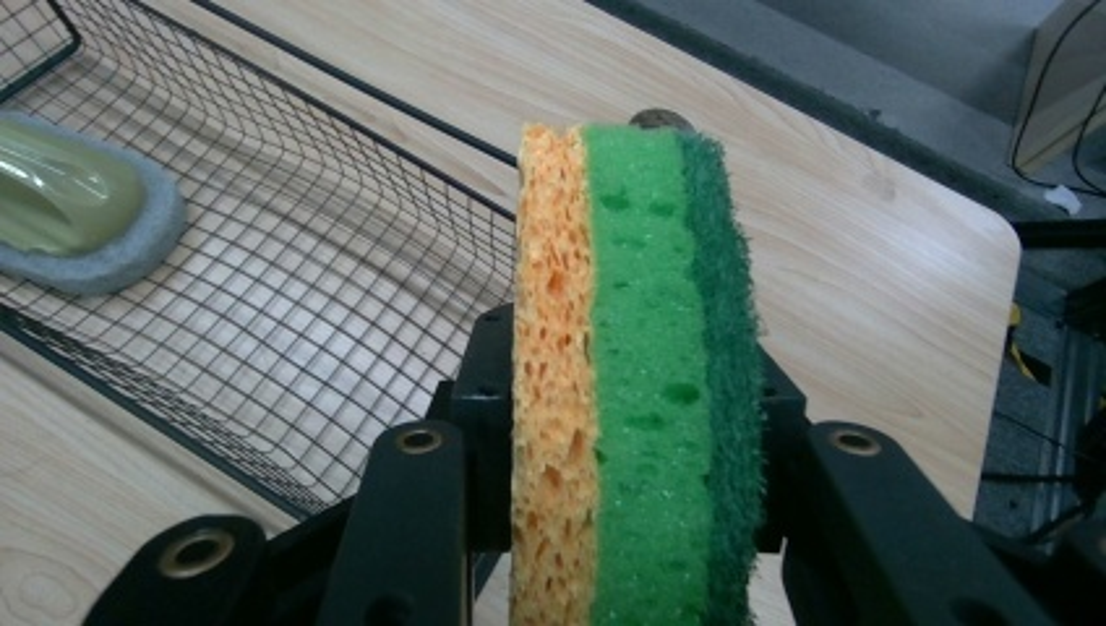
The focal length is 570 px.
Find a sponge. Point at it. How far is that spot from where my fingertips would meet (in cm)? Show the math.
Where the fingertips would meet: pixel (596, 345), depth ≈ 11.2 cm
Sponge: pixel (89, 199), depth ≈ 26.5 cm
Forward = object depth − fingertip depth = 26.5 − 11.2 = 15.3 cm
Right of the fingertips ≈ -22.6 cm
Down from the fingertips ≈ -6.0 cm
Total distance = √(forward² + right² + down²) = √(15.3² + (-22.6)² + (-6.0)²) = 27.9 cm
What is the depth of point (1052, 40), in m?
1.403
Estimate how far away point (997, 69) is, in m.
1.435
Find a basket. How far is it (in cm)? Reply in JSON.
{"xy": [283, 345], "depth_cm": 28.4}
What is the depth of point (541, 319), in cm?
6.7
